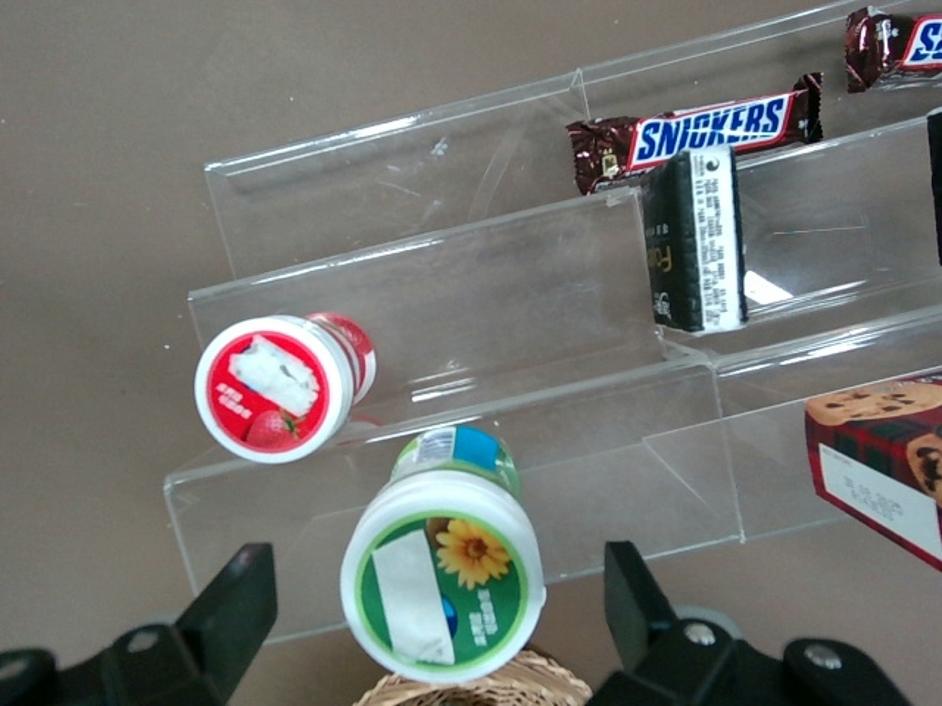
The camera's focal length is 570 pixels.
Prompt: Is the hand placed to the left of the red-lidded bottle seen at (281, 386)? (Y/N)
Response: N.

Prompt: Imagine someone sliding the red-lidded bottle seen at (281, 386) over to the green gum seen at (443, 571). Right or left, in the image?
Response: Right.

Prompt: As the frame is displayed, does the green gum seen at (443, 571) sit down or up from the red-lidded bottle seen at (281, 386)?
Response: Down.

